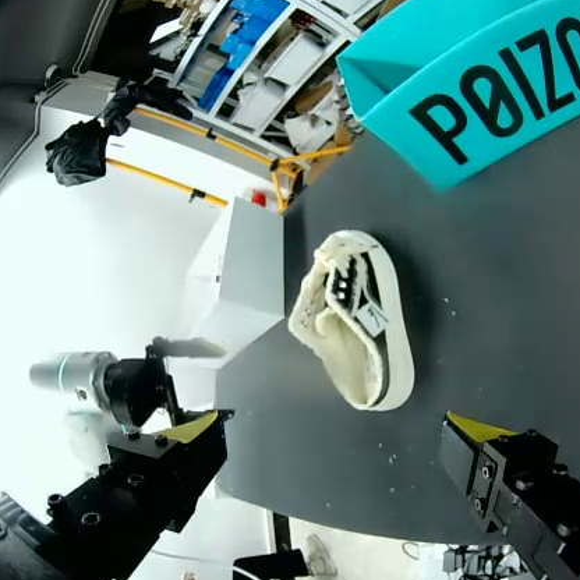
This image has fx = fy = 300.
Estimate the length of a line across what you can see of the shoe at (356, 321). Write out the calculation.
True span ~ 13.2 cm
Edges: (292, 334), (401, 313)
Span in the image = sqrt((401 - 292)**2 + (334 - 313)**2) = 111 px
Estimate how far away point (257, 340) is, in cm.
64.9
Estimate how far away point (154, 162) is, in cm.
172.9
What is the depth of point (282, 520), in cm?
150.0
